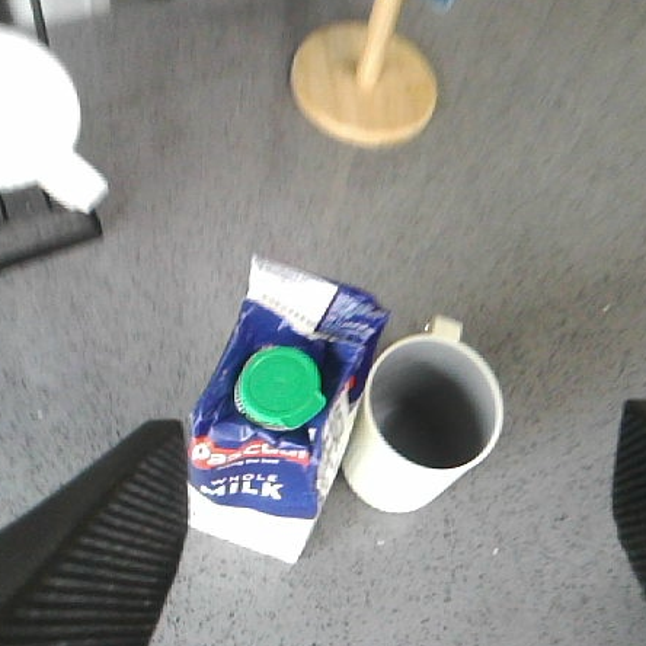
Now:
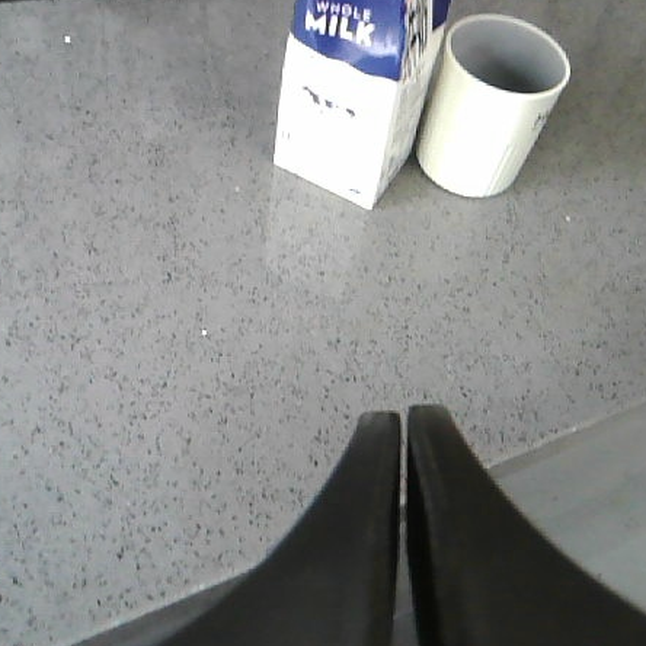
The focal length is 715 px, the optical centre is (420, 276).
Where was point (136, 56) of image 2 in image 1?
[1, 389]
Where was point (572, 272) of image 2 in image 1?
[516, 589]
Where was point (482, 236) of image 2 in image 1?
[419, 563]
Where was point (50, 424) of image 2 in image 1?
out of view
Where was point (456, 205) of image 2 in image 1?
[388, 528]
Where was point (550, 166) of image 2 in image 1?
hidden
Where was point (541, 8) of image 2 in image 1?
[462, 192]
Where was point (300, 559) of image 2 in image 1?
on the gripper
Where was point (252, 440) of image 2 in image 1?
out of view
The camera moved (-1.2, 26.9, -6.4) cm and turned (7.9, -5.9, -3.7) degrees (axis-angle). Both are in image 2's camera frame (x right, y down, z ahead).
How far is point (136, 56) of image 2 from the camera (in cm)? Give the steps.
Same point in image 1: (1, 389)
Lens distortion: small
With the camera's turn undone = (1, 389) rotated by (-7.9, 5.9, 3.7) degrees = (75, 459)
Parallax in y = 459 - 56 = 403 px
Pixels from centre = 459 - 276 = 183 px
Depth = (focal length * move down - pixels from centre * move ahead) / parallax = (715 * 26.9 - 183 * (-6.4)) / 403 = (19233.5 - (-1171.2)) / 403 = 20404.7 / 403 = 50.6 cm
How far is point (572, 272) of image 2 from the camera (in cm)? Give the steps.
Same point in image 1: (516, 589)
Lens distortion: small
With the camera's turn undone = (516, 589) rotated by (-7.9, 5.9, 3.7) degrees = (577, 731)
Parallax in y = 731 - 272 = 459 px
Pixels from centre = 731 - 276 = 455 px
Depth = (focal length * move down - pixels from centre * move ahead) / parallax = (715 * 26.9 - 455 * (-6.4)) / 459 = (19233.5 - (-2912)) / 459 = 22145.5 / 459 = 48.2 cm
